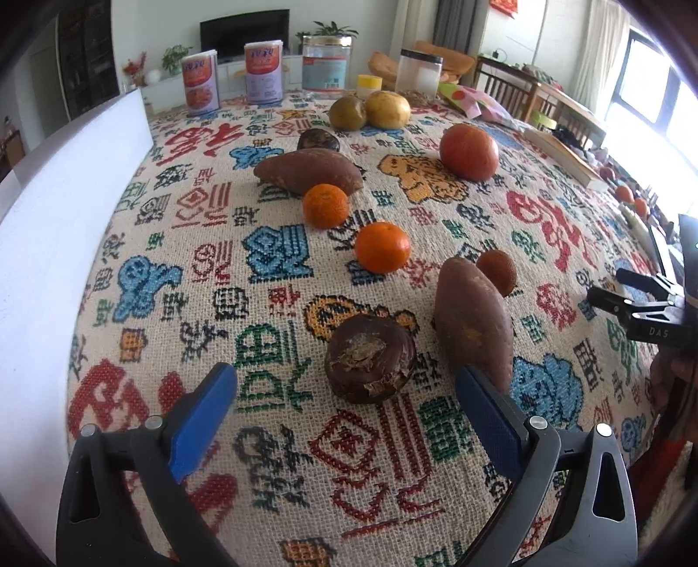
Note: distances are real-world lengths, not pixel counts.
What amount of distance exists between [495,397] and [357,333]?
2.52 inches

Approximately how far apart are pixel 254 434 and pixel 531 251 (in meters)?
0.243

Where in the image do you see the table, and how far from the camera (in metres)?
(131, 227), 0.175 metres

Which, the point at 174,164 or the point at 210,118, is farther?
the point at 210,118

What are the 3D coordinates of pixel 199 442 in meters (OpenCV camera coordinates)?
(-0.048, 0.051, 0.069)

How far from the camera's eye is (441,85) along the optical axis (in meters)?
0.424

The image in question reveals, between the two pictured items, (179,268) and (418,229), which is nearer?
(179,268)

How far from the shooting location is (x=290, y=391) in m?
0.119

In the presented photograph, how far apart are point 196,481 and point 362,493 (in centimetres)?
7.6

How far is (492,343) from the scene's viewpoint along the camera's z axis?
0.345ft

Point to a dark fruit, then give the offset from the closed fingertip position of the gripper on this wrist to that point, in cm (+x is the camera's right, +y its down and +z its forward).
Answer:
(370, 358), offset (1.0, -0.7, -2.4)

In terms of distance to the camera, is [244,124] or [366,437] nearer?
[366,437]

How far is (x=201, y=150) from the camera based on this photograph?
25.4 cm

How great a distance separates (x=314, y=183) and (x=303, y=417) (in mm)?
151

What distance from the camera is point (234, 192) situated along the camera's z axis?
0.205 metres

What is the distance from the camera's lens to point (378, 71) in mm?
1412

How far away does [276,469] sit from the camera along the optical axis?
9.6cm

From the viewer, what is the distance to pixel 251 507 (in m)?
0.083

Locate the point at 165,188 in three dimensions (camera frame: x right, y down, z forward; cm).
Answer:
(-17.5, -9.8, 20.7)
